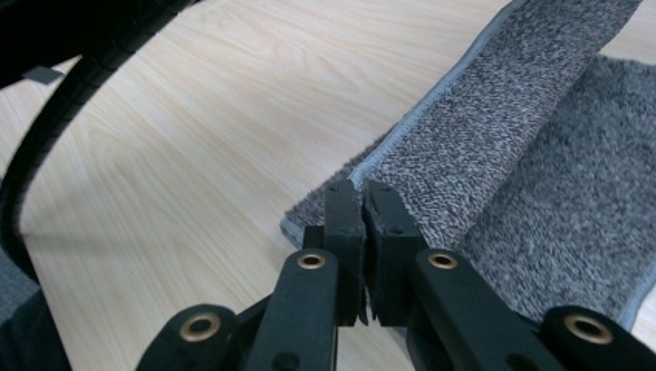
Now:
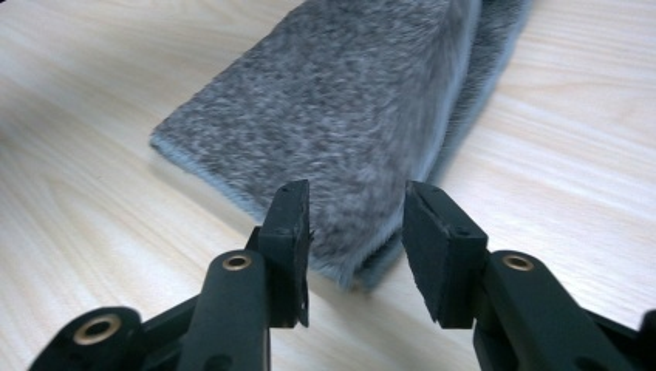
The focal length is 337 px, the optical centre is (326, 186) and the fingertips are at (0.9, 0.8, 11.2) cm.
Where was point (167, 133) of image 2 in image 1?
[294, 215]
